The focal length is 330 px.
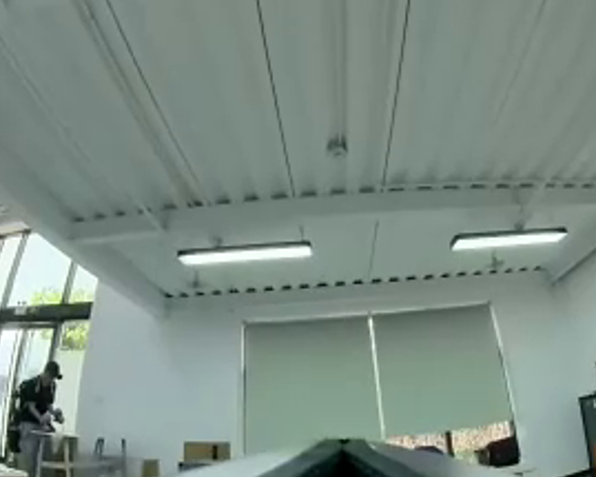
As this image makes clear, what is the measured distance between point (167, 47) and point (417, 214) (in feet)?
6.683

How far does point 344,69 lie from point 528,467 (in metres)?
4.538

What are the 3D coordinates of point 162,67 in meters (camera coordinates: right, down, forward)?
(-0.740, -0.923, 1.710)

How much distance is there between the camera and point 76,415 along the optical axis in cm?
391.5

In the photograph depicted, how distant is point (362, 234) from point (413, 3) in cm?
212.3

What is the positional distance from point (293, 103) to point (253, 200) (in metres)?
0.978

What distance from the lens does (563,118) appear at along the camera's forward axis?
6.111ft

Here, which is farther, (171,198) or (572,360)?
(572,360)

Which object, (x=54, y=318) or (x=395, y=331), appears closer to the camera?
(x=395, y=331)

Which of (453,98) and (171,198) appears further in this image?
(171,198)

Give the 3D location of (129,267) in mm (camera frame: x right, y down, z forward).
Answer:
(-1927, 298, 3688)

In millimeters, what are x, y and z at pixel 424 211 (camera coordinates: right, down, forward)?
(983, -222, 2508)

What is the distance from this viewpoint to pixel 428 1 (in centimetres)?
137.5

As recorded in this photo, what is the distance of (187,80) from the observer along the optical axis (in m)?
1.792

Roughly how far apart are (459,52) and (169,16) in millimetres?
1484

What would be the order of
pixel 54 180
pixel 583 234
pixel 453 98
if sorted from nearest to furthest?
pixel 453 98
pixel 54 180
pixel 583 234

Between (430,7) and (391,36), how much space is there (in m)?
0.244

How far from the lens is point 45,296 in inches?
197.73

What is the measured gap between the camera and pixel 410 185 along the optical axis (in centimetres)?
255.3

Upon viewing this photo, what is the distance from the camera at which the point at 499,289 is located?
13.312 ft

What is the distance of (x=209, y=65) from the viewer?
171.5 cm

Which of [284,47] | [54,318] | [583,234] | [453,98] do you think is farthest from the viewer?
[54,318]

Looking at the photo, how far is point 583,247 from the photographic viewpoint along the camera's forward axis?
3.194m
